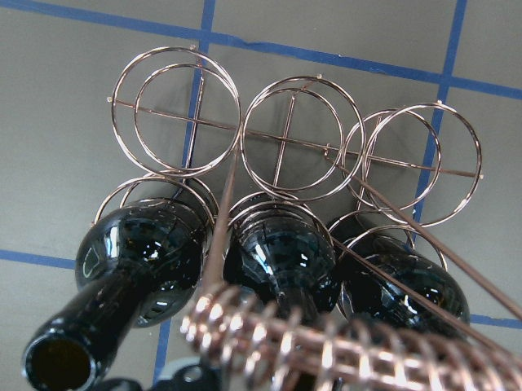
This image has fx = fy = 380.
Q: If I'm the end effector, what's the offset to the bottle at (x=140, y=257) from my fingertips (inches)? Roughly is fine.
A: left: 3 inches, up: 1 inch, forward: 2 inches
